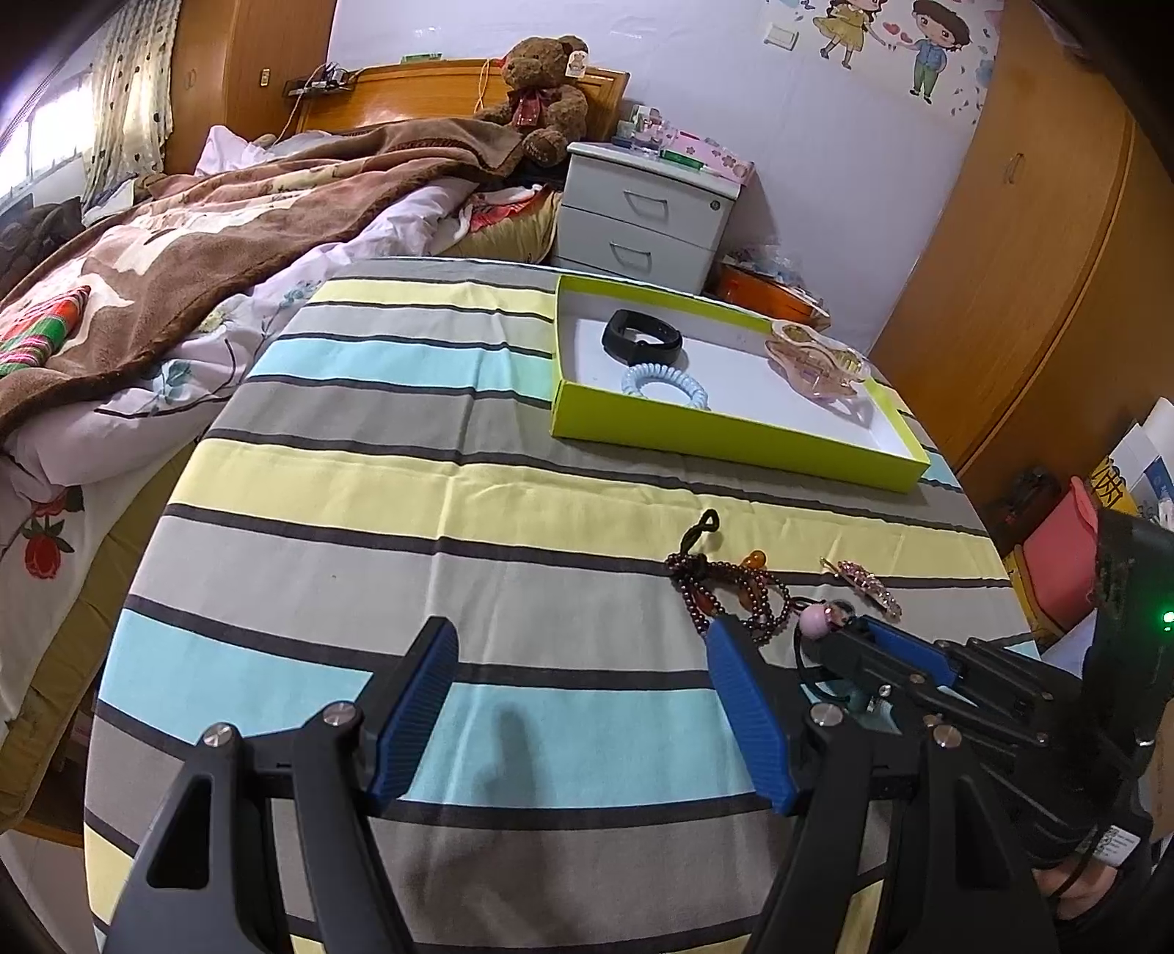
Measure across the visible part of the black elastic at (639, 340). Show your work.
True size ≈ 5.2 cm
Opposite edges: (606, 326), (677, 357)
Size in pixels = √((677 − 606)² + (357 − 326)²) = 77 px
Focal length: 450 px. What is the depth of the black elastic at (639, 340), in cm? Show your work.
Distance from the camera = focal length × true size / size in pixels = 450 × 5.2 / 77 = 30.4 cm
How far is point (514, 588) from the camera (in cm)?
17.3
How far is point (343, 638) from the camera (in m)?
0.144
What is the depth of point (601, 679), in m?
0.157
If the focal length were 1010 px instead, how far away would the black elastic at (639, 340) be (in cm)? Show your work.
Distance from the camera = focal length × true size / size in pixels = 1010 × 5.2 / 77 = 68.2 cm
